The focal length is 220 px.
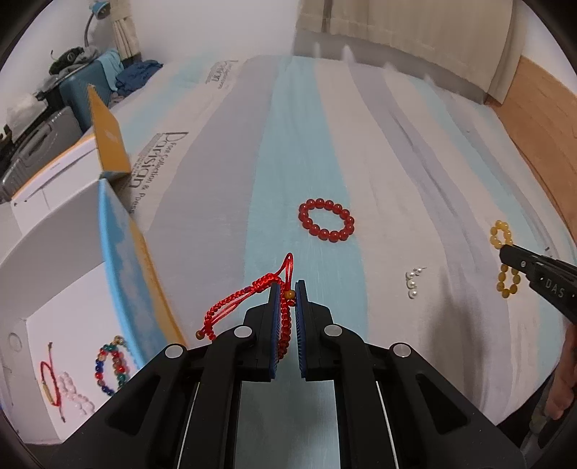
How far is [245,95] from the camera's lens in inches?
22.00

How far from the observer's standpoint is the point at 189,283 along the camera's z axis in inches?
9.32

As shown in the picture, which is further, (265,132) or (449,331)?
(265,132)

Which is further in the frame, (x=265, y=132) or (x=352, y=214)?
(x=265, y=132)

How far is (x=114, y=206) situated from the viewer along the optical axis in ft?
0.59

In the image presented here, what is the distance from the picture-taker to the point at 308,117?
48.5 cm

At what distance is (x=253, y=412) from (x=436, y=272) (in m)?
0.29

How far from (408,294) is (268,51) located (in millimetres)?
1125

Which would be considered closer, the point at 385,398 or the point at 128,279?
the point at 385,398

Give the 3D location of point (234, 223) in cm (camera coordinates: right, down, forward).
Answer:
(-7.0, -1.8, 28.9)

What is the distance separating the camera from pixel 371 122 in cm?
49.8

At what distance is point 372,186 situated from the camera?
35.1cm

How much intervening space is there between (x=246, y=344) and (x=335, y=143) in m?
0.44

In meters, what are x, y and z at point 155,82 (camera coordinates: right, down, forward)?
(-0.574, -0.674, 0.658)

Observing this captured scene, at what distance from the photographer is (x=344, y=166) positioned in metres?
0.38

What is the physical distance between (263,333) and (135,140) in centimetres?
58.3

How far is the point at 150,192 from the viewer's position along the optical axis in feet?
1.04
